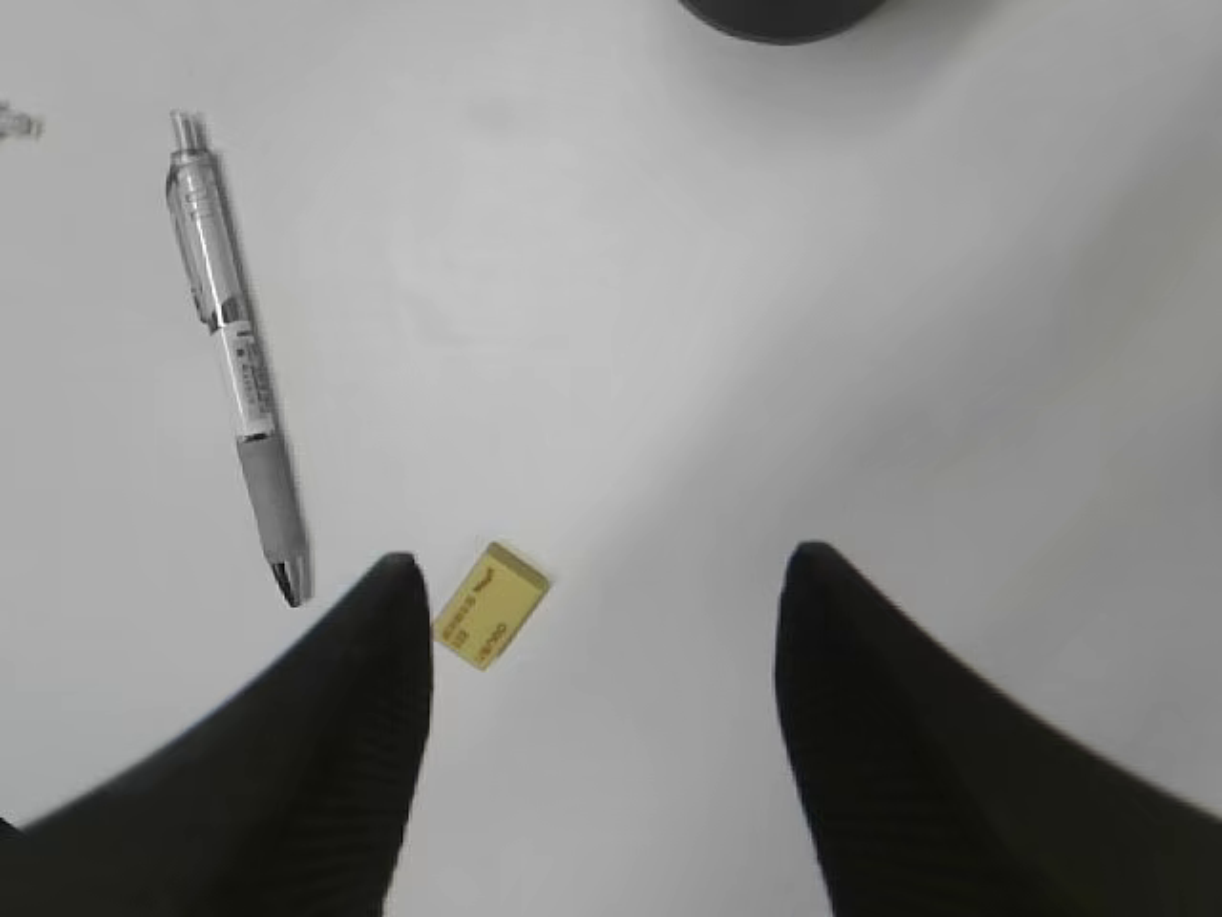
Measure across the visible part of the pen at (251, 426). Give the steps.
Real span ≈ 14.9 cm
Edge pixels: (176, 111), (294, 606)
Span in pixels = sqrt((294 - 176)^2 + (606 - 111)^2) = 509 px
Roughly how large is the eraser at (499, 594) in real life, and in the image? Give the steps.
Real span ≈ 3.5 cm
Edge pixels: (456, 654), (523, 561)
Span in pixels = sqrt((523 - 456)^2 + (654 - 561)^2) = 115 px
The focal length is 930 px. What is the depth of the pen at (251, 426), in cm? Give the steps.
Depth = focal length * real span / span in pixels = 930 * 14.9 / 509 = 27.2 cm
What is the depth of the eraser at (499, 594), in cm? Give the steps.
Depth = focal length * real span / span in pixels = 930 * 3.5 / 115 = 28.3 cm
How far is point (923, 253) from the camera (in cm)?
26.0
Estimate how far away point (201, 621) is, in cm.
30.0
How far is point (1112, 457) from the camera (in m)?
0.27
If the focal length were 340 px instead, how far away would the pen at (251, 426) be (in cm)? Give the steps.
Depth = focal length * real span / span in pixels = 340 * 14.9 / 509 = 10.0 cm
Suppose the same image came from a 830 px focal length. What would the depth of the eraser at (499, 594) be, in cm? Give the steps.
Depth = focal length * real span / span in pixels = 830 * 3.5 / 115 = 25.3 cm
